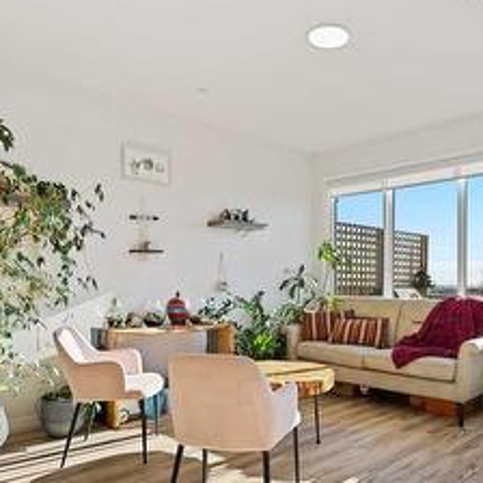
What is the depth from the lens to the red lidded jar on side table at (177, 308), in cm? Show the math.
Edges: (177, 291), (177, 326)
Actual span parallel to the image plane ≈ 29.0 cm
Apparent span = 326 − 291 = 35 px
Focal length ≈ 490 px
Distance from the camera = focal length × actual span ÷ apparent span = 490 × 29.0 ÷ 35 = 406.0 cm
